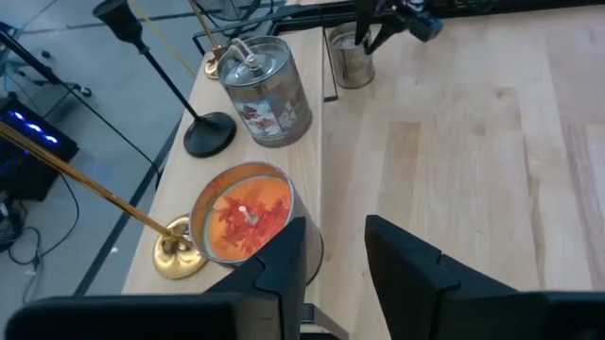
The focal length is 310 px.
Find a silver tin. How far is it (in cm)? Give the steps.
Location: (263, 88)
Edges: (235, 108), (299, 76)
Span in the image = √((299 − 235)² + (108 − 76)²) = 72 px
Physical span ≈ 7.0 cm
Distance = focal length × physical span ÷ span in the image = 310 × 7.0 ÷ 72 = 30.1 cm
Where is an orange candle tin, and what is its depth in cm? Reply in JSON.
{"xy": [249, 202], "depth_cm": 21.4}
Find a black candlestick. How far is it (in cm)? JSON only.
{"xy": [211, 131], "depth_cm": 36.8}
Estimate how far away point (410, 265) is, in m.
0.069
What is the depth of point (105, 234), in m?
1.752
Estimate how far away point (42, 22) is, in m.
3.667
